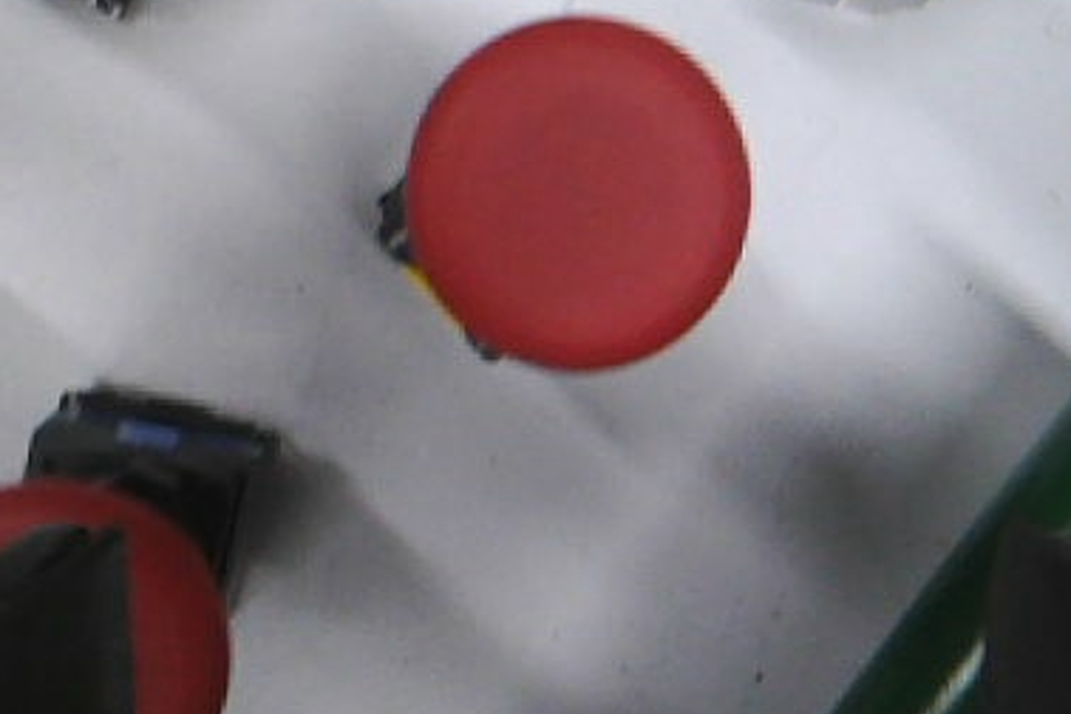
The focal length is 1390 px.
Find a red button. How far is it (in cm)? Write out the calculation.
Location: (576, 165)
Endpoints: (579, 18), (579, 366)
Apparent size = 366 − 18 = 348 px
True size ≈ 3.8 cm
Depth = focal length × true size / apparent size = 1390 × 3.8 / 348 = 15.2 cm
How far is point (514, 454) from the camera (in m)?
0.228
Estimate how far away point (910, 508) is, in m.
0.237
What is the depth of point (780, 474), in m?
0.234
